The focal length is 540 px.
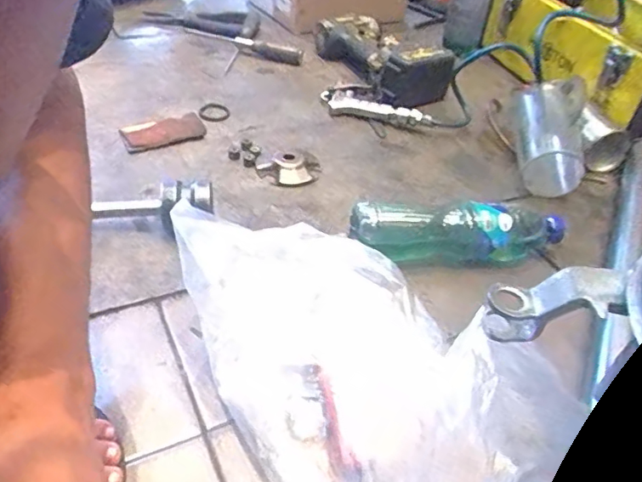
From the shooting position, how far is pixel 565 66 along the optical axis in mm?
839

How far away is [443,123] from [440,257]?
0.292 meters

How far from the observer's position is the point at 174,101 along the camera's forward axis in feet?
2.621

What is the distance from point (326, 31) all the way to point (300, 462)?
75.9 centimetres

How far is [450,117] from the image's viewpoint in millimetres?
779

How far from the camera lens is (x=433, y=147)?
2.489ft

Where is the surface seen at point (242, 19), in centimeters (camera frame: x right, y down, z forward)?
(-15.6, -44.3, 108.0)

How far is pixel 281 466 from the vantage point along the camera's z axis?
0.383 meters

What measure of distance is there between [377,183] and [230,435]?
1.206ft

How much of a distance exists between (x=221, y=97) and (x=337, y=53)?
231mm

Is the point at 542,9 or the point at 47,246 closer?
the point at 47,246

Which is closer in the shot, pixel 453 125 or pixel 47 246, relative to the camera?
pixel 47 246

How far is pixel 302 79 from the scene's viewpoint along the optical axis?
86.8cm

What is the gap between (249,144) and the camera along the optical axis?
709mm

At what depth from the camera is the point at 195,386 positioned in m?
0.434

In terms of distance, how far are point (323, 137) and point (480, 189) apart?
0.722 feet

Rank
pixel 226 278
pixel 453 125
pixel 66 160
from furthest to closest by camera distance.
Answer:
pixel 453 125
pixel 226 278
pixel 66 160

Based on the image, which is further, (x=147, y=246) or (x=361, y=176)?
(x=361, y=176)

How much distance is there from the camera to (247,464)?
0.388 metres

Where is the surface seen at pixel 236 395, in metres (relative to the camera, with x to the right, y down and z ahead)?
(-0.065, 0.120, 0.421)

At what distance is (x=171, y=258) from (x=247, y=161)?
7.48 inches

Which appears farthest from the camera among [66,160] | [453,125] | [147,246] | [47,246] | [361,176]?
[453,125]

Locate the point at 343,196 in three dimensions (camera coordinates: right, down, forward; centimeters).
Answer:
(2.7, -5.3, 64.7)
